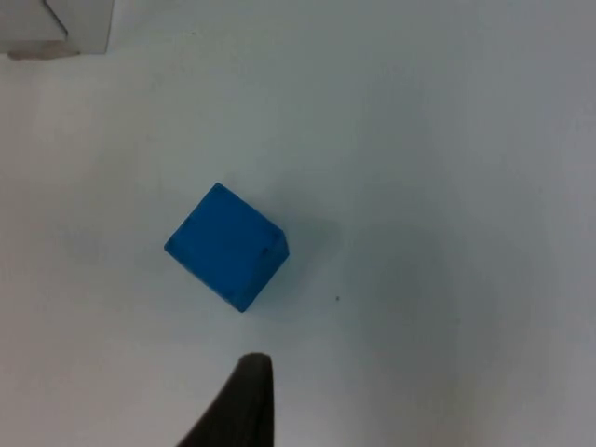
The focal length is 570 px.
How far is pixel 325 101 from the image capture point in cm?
40.1

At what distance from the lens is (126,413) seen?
34.9cm

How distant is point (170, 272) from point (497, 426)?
0.725ft

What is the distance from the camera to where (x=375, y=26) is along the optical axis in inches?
16.38

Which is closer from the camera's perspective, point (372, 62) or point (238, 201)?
point (238, 201)

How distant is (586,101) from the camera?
387 millimetres

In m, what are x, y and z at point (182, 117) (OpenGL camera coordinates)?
(-0.081, 0.087, -0.405)

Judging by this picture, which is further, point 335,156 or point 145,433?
point 335,156

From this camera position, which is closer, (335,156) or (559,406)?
(559,406)

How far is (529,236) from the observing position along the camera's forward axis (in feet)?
1.192

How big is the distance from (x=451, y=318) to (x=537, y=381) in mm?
60

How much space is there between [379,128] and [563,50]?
0.141 metres

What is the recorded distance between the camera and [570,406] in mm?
333

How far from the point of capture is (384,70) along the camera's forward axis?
15.95 inches

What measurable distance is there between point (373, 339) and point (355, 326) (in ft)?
0.045

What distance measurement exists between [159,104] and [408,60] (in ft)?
0.591

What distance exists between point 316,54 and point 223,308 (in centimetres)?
19.5

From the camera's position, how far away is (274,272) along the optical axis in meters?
0.363

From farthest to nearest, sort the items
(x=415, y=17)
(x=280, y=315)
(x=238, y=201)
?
1. (x=415, y=17)
2. (x=280, y=315)
3. (x=238, y=201)

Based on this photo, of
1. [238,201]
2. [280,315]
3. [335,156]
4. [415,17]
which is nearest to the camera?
[238,201]

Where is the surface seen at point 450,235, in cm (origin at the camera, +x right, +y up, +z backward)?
(9.9, 0.3, -36.7)

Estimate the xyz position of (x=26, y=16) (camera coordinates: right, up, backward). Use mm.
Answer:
(-179, 149, -380)

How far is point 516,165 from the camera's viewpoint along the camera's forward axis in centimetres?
37.8
